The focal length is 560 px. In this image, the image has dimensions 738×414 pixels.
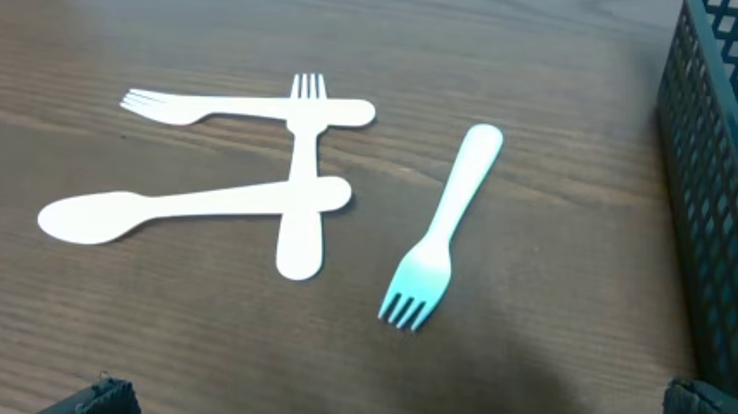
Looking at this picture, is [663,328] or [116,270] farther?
[116,270]

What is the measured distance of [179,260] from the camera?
0.934 ft

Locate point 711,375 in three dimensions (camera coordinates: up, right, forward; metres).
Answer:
(-0.069, 0.140, 0.220)

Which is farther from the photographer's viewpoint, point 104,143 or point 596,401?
point 104,143

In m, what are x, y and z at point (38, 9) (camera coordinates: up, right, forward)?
(0.163, -0.272, 0.473)

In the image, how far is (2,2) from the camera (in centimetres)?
48.4

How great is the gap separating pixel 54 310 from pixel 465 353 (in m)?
0.192

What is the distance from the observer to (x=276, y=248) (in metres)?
0.288

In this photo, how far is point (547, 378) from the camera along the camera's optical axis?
0.235 metres

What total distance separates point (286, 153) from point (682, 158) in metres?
0.222

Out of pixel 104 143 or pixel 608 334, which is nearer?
pixel 608 334

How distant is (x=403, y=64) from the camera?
1.336 feet

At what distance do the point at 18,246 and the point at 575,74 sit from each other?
1.191ft

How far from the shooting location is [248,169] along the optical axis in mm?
331

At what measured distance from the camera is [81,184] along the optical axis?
1.065 ft

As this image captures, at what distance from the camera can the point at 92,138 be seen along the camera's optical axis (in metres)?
0.354

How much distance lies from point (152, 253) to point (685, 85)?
295mm

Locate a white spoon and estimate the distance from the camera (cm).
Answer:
(100, 220), 29.4 cm

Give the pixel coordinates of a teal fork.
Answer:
[434,239]
